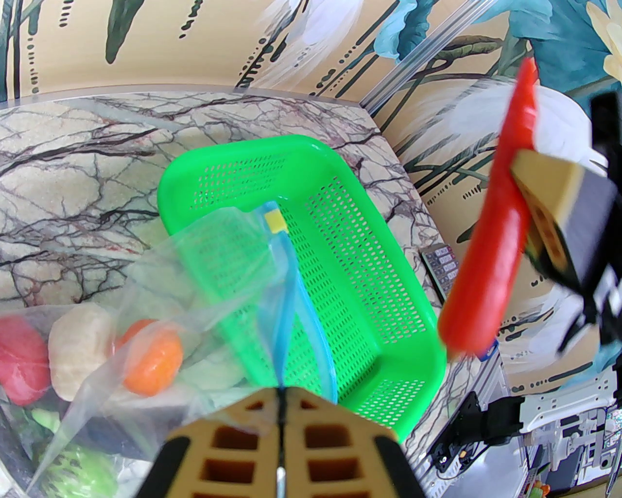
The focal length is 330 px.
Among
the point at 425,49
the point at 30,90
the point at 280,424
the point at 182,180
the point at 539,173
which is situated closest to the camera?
the point at 280,424

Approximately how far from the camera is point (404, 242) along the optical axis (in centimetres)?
60.2

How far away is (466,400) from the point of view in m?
0.505

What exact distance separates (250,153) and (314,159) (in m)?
0.108

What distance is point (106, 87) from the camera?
0.394 m

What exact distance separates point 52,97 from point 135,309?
338 millimetres

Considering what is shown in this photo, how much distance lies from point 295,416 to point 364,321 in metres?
0.398

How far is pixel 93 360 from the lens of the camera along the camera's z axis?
0.198 meters

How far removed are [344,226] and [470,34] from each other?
620mm

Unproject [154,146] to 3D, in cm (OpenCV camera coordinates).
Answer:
(-17.1, -12.4, 39.7)

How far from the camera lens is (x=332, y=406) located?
0.250 ft

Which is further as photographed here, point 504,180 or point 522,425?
point 522,425

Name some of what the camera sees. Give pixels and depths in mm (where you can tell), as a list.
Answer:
- blue zipper (292, 301)
- clear zip-top bag (218, 273)
- red tomato (19, 360)
- white gourd (80, 349): 196 mm

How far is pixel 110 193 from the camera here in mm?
336

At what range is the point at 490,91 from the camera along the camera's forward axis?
1.882 ft

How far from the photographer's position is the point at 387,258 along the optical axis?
1.351 feet

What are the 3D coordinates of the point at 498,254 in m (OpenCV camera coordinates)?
(0.103, 0.007, 0.128)
